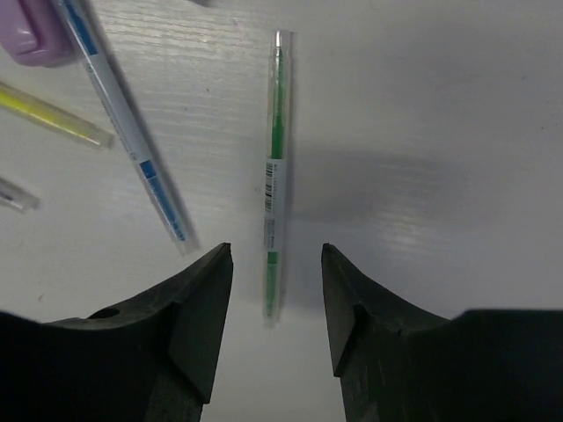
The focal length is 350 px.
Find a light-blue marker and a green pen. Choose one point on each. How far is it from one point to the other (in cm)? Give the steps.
Light-blue marker: pixel (102, 76), depth ≈ 15.1 cm
Green pen: pixel (280, 61), depth ≈ 14.8 cm
Gap in the image plane ≈ 7.9 cm
Depth gap = 15.1 - 14.8 = 0.3 cm
Distance = √(gap in the image plane² + depth gap²) = √(7.9² + 0.3²) = 7.9 cm
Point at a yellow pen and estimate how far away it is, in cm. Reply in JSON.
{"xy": [16, 101], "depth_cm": 15.7}
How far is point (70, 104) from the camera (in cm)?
15.8
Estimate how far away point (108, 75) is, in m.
0.151
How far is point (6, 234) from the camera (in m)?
0.187
